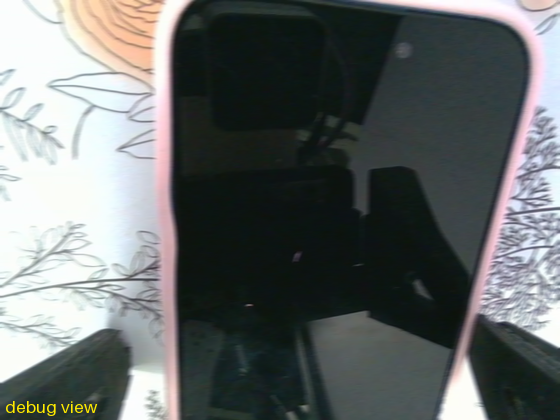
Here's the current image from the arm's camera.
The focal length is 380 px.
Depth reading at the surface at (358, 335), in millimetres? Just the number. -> 100
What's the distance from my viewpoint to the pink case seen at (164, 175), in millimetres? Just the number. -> 81
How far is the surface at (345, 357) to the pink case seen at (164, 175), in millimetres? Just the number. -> 67
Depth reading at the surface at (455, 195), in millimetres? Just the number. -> 88
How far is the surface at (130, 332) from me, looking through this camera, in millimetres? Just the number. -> 97
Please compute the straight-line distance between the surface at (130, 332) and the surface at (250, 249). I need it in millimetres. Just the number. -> 39
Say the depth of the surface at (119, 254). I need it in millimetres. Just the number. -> 90
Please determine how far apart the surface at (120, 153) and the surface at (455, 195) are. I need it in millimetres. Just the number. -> 77
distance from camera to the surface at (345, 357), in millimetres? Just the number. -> 102
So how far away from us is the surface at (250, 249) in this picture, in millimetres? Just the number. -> 88
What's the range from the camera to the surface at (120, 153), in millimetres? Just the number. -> 82
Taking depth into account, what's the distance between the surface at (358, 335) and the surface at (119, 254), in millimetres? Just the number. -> 64
